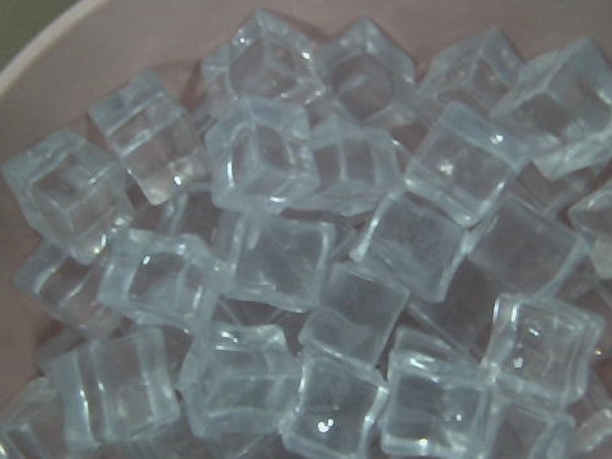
Find the real distance, not the image one, between the spot at pixel (290, 188) and the spot at pixel (501, 287). Answer in a sentence. The distance from the spot at pixel (290, 188) to the spot at pixel (501, 287) is 0.061 metres.
Compute the depth of the spot at pixel (103, 211) in camera coordinates. Answer in a sentence. The estimated depth of the spot at pixel (103, 211) from the camera is 0.148 metres.
How far off is the spot at pixel (94, 79) from the spot at pixel (494, 350)? Answer in a sentence. A straight line from the spot at pixel (494, 350) to the spot at pixel (94, 79) would be 0.119 metres long.
Camera-to-spot at pixel (494, 350) range? Answer in a sentence. Looking through the camera, the spot at pixel (494, 350) is about 0.154 metres away.
I need to know: is the spot at pixel (94, 79) over 0.2 metres from the camera? (Y/N) N
Estimate how far from the lens the spot at pixel (290, 188) is. Answer in a sentence. The camera is separated from the spot at pixel (290, 188) by 0.151 metres.
What distance is the spot at pixel (504, 68) from the camera at? Answer in a sentence. The picture puts the spot at pixel (504, 68) at a depth of 0.151 metres.
